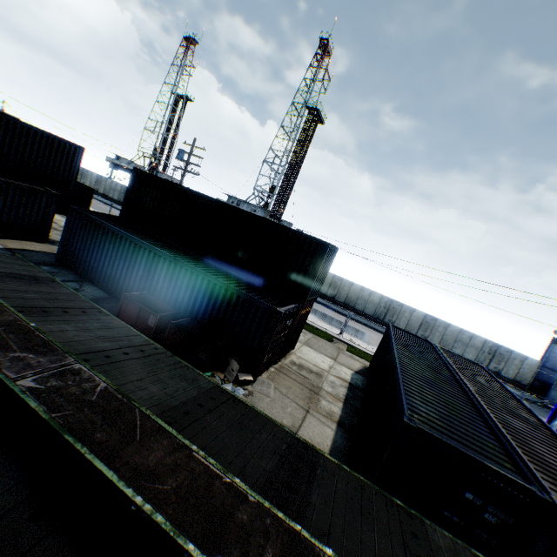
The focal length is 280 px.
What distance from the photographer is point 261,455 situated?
2.60 metres

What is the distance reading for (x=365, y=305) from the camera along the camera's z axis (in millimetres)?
33156

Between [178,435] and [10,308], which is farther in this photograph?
[10,308]

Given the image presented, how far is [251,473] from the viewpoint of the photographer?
91.2 inches

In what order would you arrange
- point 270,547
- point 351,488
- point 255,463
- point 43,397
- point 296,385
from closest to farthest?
point 270,547 < point 43,397 < point 255,463 < point 351,488 < point 296,385

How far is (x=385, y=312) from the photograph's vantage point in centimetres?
3241

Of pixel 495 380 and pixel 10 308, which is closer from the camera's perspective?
pixel 10 308

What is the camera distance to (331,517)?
7.36 ft

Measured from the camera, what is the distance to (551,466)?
662 centimetres

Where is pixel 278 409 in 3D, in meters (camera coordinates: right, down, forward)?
(-0.02, 4.52, 9.60)

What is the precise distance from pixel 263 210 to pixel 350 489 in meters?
40.7

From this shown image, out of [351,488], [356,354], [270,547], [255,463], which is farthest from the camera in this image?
[356,354]

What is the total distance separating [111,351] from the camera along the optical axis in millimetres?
3215

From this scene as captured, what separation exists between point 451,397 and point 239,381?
6924 millimetres

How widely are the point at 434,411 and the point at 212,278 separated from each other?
333 inches

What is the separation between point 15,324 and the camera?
8.68 feet

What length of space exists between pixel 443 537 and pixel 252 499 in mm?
2098

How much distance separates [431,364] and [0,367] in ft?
43.3

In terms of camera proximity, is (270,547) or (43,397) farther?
(43,397)

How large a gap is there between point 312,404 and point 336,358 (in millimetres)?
6211

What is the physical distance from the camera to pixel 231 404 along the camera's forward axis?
325 cm

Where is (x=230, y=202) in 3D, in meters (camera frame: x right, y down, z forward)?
(-7.43, -11.71, 42.81)

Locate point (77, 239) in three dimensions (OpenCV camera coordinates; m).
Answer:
(-9.98, -1.93, 13.85)
